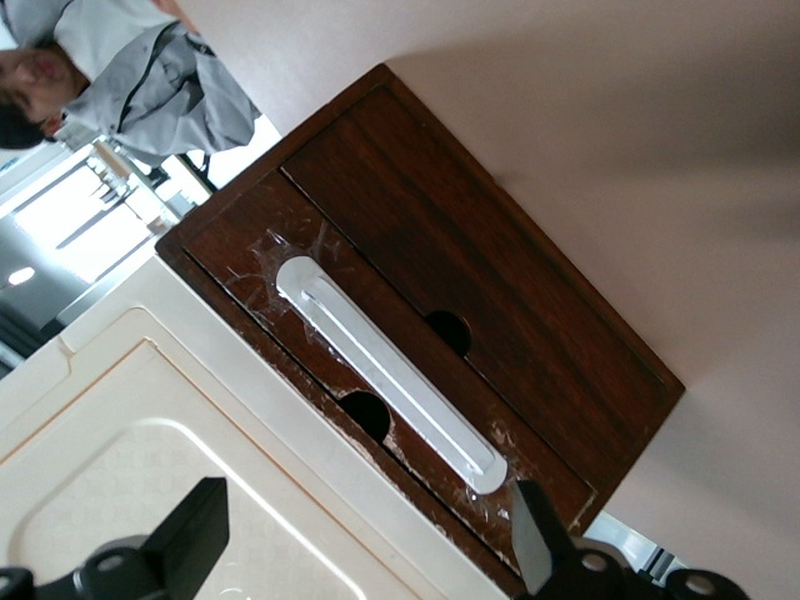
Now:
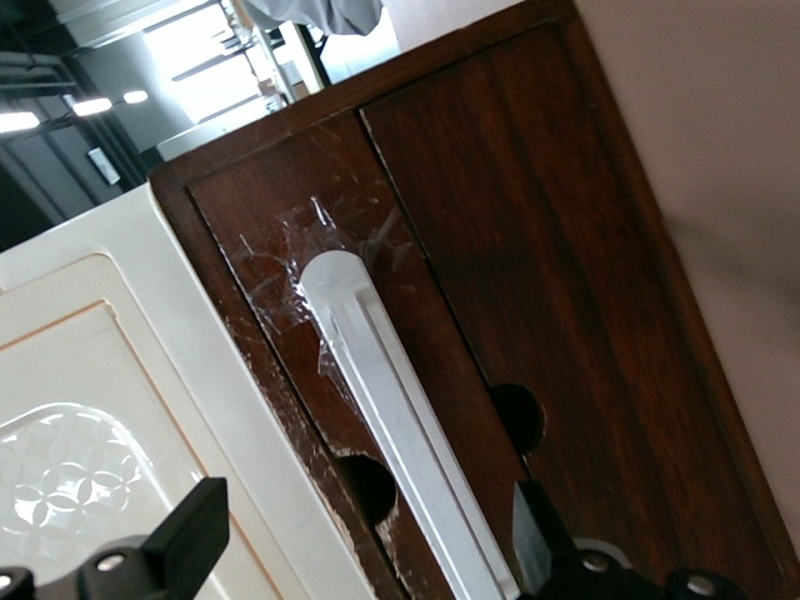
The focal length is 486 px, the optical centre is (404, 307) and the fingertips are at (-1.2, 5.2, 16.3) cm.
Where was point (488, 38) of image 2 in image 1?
[346, 104]
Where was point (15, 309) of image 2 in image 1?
[85, 363]
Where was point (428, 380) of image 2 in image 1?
[382, 325]
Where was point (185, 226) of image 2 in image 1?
[188, 273]
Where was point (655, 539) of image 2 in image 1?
[573, 385]
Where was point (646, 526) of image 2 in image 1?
[564, 378]
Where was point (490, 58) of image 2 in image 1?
[351, 115]
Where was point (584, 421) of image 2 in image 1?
[495, 320]
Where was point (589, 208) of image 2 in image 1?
[445, 185]
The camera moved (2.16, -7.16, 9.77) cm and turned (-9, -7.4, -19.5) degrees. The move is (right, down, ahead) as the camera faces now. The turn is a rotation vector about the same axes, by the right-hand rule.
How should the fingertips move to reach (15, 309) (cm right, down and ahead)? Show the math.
Same point in image 1: (85, 363)
Lens distortion: small
With the camera's turn undone = (85, 363) rotated by (9, 7.4, 19.5) degrees = (177, 194)
Disparity in x = 177 − 15 = 162 px
Pixels from centre = 177 − 404 = -227 px
Depth = (focal length × move right − pixels from centre × move ahead) / disparity = (486 × 2.16 − (-227) × 9.77) / 162 = (1049.76 − (-2217.79)) / 162 = 3267.55 / 162 = 20.2 cm
Right of the camera = (x − centre x) × depth / focal length = (15 − 404) × 20.2 / 486 = -16.2 cm
Down from the camera = (y − centre y) × depth / focal length = (309 − 307) × 20.2 / 486 = 0.1 cm
From the fingertips = (right, down, depth) − fingertips = (-16.2, 0.1, 20.2) − (-1.2, 5.2, 16.3) = (-15.0, -5.1, 3.9) cm
Between the fingers? no
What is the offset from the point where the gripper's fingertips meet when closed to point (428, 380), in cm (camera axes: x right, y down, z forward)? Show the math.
Same point in image 1: (382, 325)
Lens distortion: small
With the camera's turn undone = (382, 325) rotated by (9, 7.4, 19.5) degrees = (452, 252)
Disparity in y = 252 − 380 = -128 px
Pixels from centre = 252 − 307 = -55 px
Depth = (focal length × move down − pixels from centre × move ahead) / disparity = (486 × (-7.16) − (-55) × 9.77) / (-128) = (-3479.76 − (-537.35)) / (-128) = -2942.41 / (-128) = 23.0 cm
Right of the camera = (x − centre x) × depth / focal length = (428 − 404) × 23.0 / 486 = 1.1 cm
Down from the camera = (y − centre y) × depth / focal length = (380 − 307) × 23.0 / 486 = 3.5 cm
From the fingertips = (right, down, depth) − fingertips = (1.1, 3.5, 23.0) − (-1.2, 5.2, 16.3) = (2.3, -1.7, 6.7) cm
Between the fingers? no
